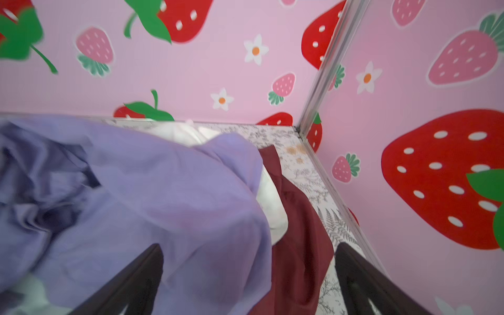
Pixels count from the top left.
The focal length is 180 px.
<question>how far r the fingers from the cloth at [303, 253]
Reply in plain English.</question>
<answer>Straight-line range from the fingertips to the cloth at [303, 253]: 22.1cm.</answer>
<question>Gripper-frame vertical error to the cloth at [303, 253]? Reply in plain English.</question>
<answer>In the gripper's own frame, the vertical correction needed to align with the cloth at [303, 253] is 16.5cm down.</answer>
